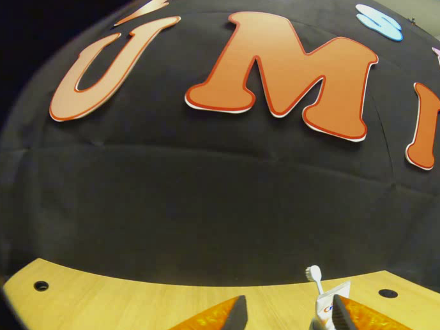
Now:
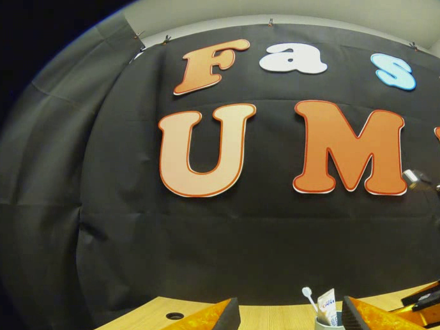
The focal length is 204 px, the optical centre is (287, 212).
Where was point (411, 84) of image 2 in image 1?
[397, 37]
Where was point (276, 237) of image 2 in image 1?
[148, 178]
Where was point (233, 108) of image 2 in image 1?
[155, 22]
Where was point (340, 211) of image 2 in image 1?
[255, 145]
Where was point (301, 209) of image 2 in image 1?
[194, 138]
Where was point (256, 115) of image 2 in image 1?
[176, 25]
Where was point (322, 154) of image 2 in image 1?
[245, 63]
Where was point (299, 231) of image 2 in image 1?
[183, 171]
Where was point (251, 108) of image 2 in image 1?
[175, 19]
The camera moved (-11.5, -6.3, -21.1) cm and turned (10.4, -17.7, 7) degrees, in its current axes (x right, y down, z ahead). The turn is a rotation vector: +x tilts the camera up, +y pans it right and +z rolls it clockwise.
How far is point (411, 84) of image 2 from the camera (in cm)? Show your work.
Match in image 1: (397, 37)
Lens distortion: too large to triangulate
Depth ~ 54.7 cm
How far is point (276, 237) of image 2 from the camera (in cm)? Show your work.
Match in image 1: (148, 178)
Lens distortion: too large to triangulate
Depth ~ 57.0 cm
